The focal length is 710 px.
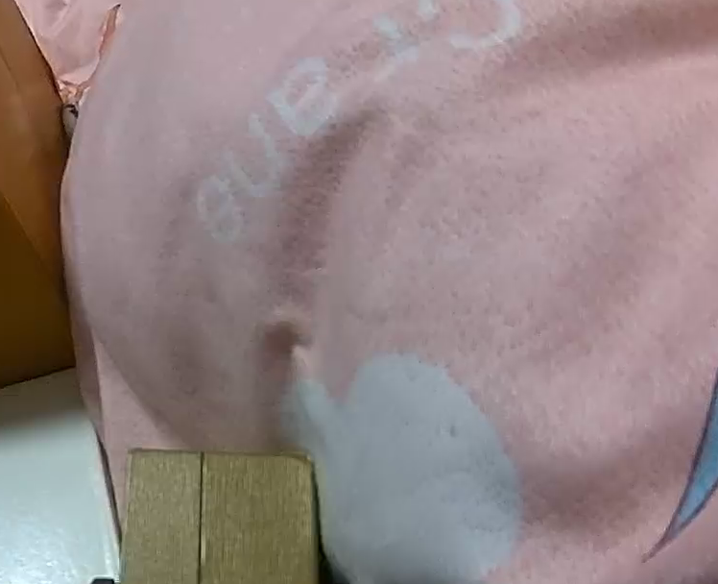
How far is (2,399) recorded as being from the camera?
0.240 m

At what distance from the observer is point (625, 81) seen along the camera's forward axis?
10.3cm

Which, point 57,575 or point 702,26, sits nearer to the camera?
point 702,26

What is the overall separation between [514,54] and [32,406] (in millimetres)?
207

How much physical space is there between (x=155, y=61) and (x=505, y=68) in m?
0.105

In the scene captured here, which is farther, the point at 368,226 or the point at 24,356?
the point at 24,356

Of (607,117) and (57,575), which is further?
(57,575)

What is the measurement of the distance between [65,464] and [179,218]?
0.401ft

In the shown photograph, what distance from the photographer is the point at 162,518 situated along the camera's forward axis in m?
0.117

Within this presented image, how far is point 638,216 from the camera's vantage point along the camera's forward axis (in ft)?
0.290

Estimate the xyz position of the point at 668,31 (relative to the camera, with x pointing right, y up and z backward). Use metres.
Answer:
(0.052, 0.045, -0.106)

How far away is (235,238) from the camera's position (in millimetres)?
137

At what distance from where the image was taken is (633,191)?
0.090m

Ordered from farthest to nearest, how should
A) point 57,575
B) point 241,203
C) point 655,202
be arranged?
point 57,575, point 241,203, point 655,202

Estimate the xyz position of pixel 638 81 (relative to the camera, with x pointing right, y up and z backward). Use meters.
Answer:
(0.044, 0.034, -0.103)

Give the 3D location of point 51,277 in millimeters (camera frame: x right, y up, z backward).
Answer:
(-96, 7, -212)

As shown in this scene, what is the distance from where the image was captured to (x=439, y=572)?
9.3 centimetres

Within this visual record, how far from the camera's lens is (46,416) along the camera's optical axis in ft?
0.772

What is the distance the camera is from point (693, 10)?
10.6 cm

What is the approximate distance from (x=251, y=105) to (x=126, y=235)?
4.7cm

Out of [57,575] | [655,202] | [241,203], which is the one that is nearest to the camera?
[655,202]

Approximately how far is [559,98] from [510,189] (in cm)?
1.8

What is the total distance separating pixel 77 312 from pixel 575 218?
173 mm
